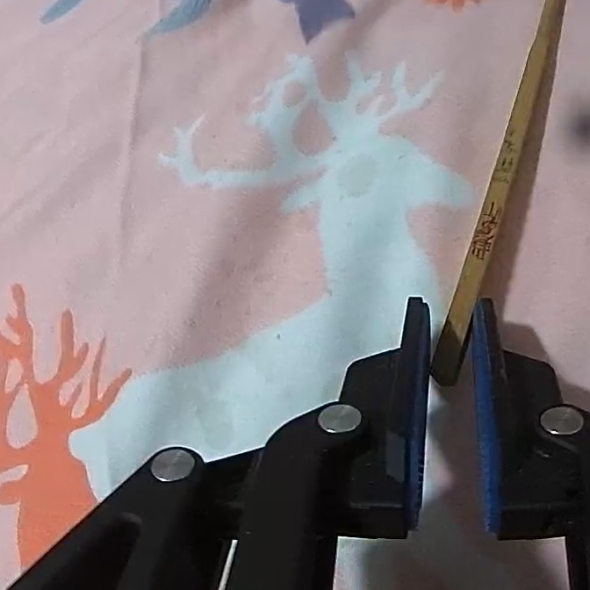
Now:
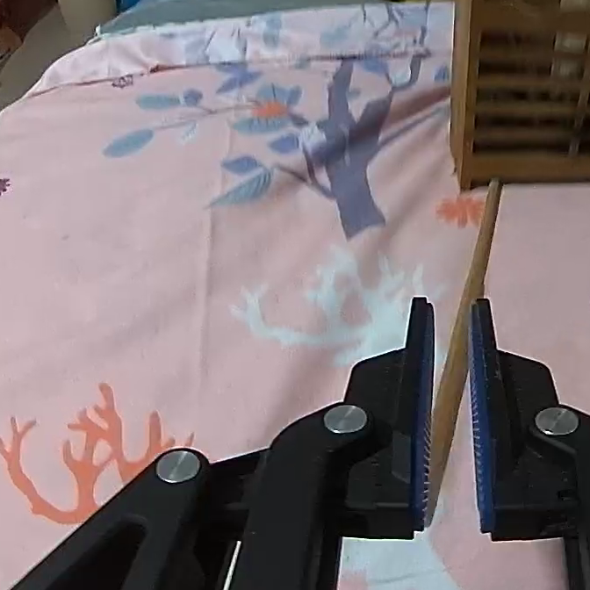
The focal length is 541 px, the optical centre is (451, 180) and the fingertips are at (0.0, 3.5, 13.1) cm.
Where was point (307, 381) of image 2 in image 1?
[247, 237]
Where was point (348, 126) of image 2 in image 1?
out of view
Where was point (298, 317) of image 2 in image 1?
[238, 150]
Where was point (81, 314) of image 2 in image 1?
out of view
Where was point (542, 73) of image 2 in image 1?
out of view
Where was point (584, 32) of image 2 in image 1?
out of view
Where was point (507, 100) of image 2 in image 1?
out of view
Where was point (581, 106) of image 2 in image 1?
out of view
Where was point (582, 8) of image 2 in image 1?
out of view
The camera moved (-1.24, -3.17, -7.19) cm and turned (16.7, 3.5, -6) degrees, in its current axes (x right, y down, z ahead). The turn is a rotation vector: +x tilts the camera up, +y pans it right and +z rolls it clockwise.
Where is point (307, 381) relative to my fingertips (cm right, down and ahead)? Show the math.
In image 1: (247, 237)
Lens distortion: noticeable, but triangulation still works here
Without the rotation = (247, 237) rotated by (-16.7, -3.5, 6) degrees = (177, 383)
Shift in x = 177 - 307 = -130 px
Pixels from centre = 177 - 451 = -274 px
Depth = (focal length * move right - pixels from centre * move ahead) / shift = (541 * (-1.24) - (-274) * (-7.19)) / (-130) = (-670.84 - 1970.06) / (-130) = -2640.9 / (-130) = 20.3 cm
Right of the camera: about -5.8 cm
Down from the camera: about 8.1 cm
Offset = (right, down, depth) - fingertips = (-5.8, 8.1, 20.3) - (0.0, 3.5, 13.1) = (-5.8, 4.6, 7.2) cm
Between the fingers? no
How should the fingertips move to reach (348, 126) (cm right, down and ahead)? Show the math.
In image 1: out of view, so can't triangulate
Estimated depth: about 35.8 cm
Right of the camera = (x - centre x) * depth / focal length = (348 - 451) * 35.8 / 541 = -6.8 cm
Down from the camera = (y - centre y) * depth / focal length = (126 - 180) * 35.8 / 541 = -3.6 cm
Offset = (right, down, depth) - fingertips = (-6.8, -3.6, 35.8) - (0.0, 3.5, 13.1) = (-6.8, -7.1, 22.7) cm
Between the fingers? no
